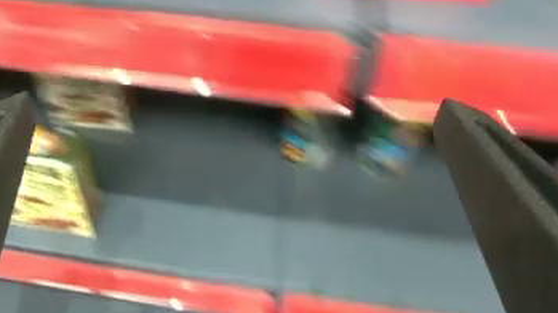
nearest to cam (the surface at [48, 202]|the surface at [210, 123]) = surface at [48, 202]
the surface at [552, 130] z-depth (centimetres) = 33.4
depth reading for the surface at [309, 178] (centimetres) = 73.9
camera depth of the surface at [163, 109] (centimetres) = 77.0
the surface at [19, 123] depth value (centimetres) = 10.5
